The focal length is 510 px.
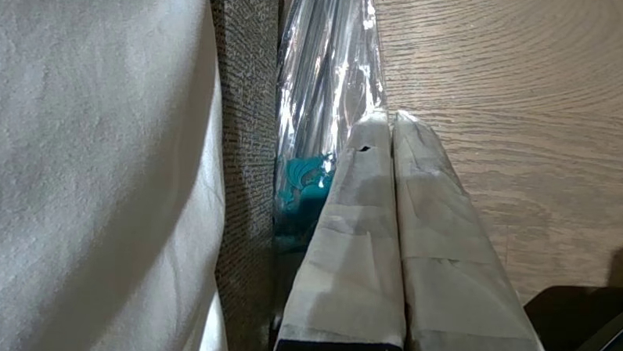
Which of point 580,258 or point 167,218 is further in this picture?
point 580,258

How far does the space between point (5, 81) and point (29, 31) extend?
0.016 meters

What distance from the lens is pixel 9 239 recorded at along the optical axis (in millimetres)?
108

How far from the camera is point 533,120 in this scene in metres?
0.560

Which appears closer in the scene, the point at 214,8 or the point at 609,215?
the point at 214,8

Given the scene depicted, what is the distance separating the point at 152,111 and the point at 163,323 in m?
0.081

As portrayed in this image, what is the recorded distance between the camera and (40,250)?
0.381 feet

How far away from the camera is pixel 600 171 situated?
0.556 meters

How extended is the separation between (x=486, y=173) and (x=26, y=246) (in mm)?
527

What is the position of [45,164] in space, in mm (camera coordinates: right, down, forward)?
(-61, -3, 119)

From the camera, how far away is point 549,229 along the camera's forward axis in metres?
0.566

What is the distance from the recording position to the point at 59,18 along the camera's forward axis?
0.131 m

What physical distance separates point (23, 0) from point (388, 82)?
0.485 m

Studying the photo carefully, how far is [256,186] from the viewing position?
0.374 m

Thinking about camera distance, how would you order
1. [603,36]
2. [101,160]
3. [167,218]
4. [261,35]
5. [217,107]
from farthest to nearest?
[603,36]
[261,35]
[217,107]
[167,218]
[101,160]

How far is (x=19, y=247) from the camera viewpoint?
11.0 cm

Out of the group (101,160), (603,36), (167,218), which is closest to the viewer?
(101,160)

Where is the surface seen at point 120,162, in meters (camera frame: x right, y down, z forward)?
(-0.055, -0.004, 0.150)

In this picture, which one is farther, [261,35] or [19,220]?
[261,35]

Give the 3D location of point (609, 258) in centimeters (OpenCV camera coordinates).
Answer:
(34.3, 9.6, 56.2)

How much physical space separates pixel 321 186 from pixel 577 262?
1.044ft

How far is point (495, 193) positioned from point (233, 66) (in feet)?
1.266

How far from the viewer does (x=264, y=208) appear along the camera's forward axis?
15.98 inches
